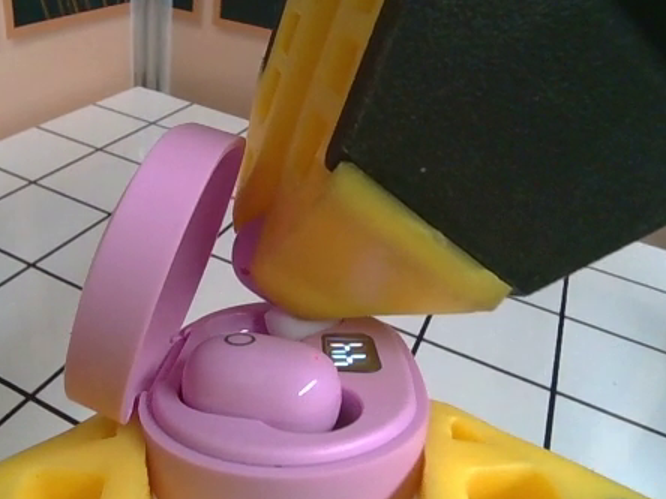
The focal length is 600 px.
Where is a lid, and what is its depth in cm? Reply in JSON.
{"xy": [147, 265], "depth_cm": 6.2}
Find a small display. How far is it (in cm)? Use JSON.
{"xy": [351, 349], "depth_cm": 9.2}
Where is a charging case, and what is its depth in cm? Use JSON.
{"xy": [272, 498], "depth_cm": 6.5}
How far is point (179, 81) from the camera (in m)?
0.888
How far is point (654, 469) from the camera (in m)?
0.376
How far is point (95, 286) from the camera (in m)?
0.064
